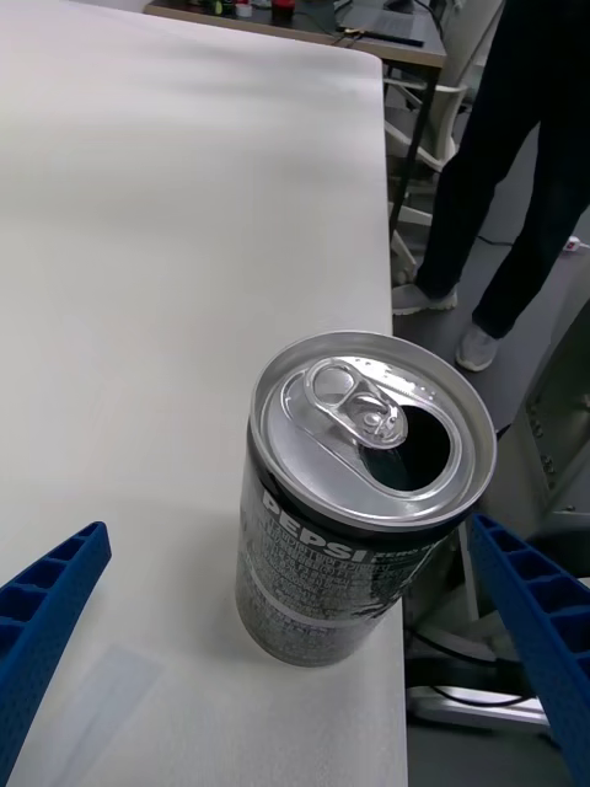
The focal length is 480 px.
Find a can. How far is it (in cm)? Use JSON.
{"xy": [364, 492], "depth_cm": 9.2}
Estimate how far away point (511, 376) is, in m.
1.497
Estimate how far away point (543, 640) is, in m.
0.097
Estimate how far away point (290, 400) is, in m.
0.105
